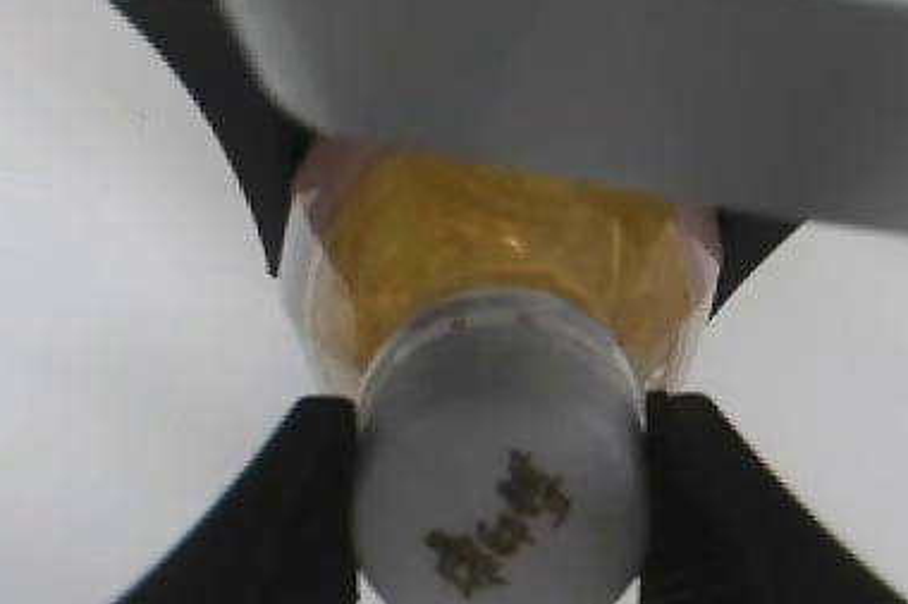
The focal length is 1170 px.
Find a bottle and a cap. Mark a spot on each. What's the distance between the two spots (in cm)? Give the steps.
Bottle: pixel (498, 313), depth: about 11.2 cm
Cap: pixel (498, 504), depth: about 10.2 cm
Offset across the image: about 1.6 cm
Depth offset = 11.2 - 10.2 = 1.0 cm
Total distance = sqrt(offset across the image^2 + depth offset^2) = sqrt(1.6^2 + 1.0^2) = 1.9 cm
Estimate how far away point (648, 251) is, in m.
0.132
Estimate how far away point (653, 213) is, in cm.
13.4
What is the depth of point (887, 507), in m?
0.390
